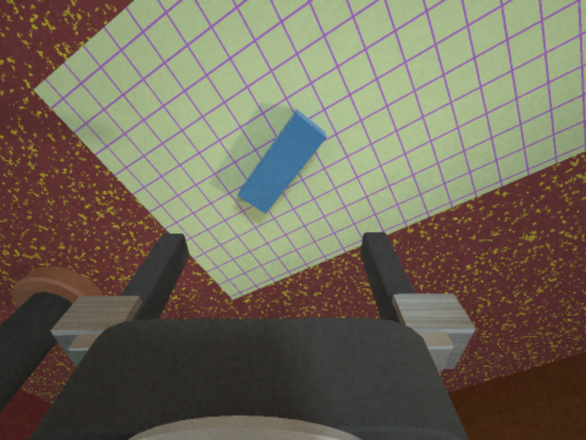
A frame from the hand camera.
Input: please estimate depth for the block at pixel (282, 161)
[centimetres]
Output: It's about 22.6 cm away.
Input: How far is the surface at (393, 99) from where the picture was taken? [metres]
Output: 0.218 m or so.
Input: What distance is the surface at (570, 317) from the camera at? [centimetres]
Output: It's about 34.1 cm away.
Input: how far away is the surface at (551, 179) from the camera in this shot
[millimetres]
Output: 250 mm, roughly.
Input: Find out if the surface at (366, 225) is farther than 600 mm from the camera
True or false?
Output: False.
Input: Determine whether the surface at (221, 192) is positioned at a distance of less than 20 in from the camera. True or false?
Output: True.
